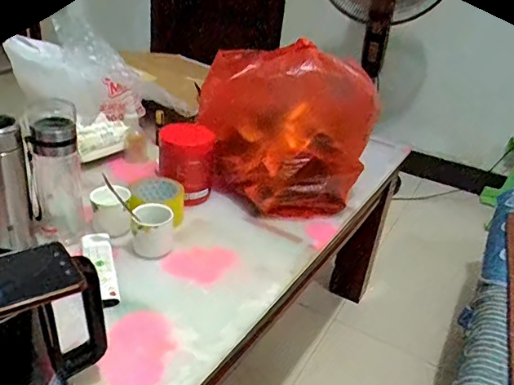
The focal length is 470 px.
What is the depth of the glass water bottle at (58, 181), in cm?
74.9
